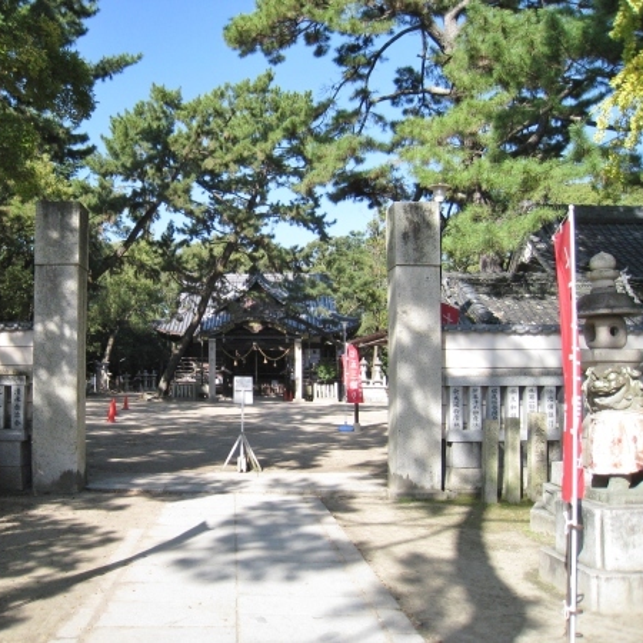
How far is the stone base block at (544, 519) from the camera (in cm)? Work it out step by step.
Edge pixels: (543, 508), (543, 535)
True span ≈ 25.5 cm
Span in pixels = 535 - 508 = 27 px
Focal length ≈ 680 px
Distance = focal length * true span / span in pixels = 680 * 25.5 / 27 = 642.2 cm
